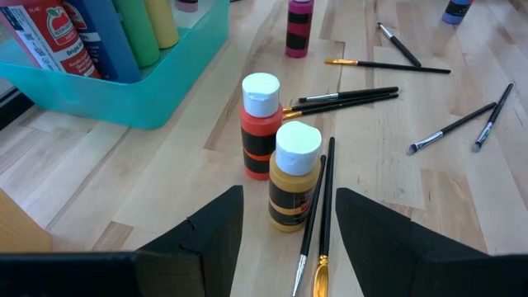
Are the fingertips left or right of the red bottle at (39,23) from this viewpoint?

right

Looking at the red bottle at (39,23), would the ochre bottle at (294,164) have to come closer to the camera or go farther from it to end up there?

farther

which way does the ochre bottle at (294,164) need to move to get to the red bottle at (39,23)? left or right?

left

